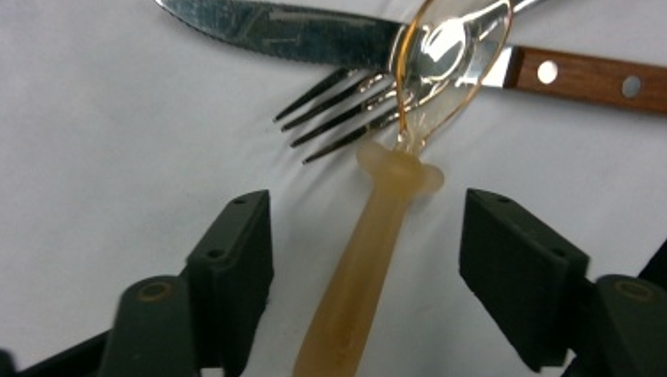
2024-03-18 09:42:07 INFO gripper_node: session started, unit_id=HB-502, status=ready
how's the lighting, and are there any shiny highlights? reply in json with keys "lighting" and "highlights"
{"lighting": "fairly dim and soft", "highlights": true}
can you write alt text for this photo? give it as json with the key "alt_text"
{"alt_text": "a clear spoon with an amber handle lying across a fork and a wooden-handled knife, with dark gripper fingers on either side"}
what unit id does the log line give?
hb-502, written as HB-502
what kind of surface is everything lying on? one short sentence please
it's all on a plain, pale, whitish-grey surface.
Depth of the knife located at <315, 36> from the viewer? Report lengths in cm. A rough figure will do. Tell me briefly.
12 cm from the camera.
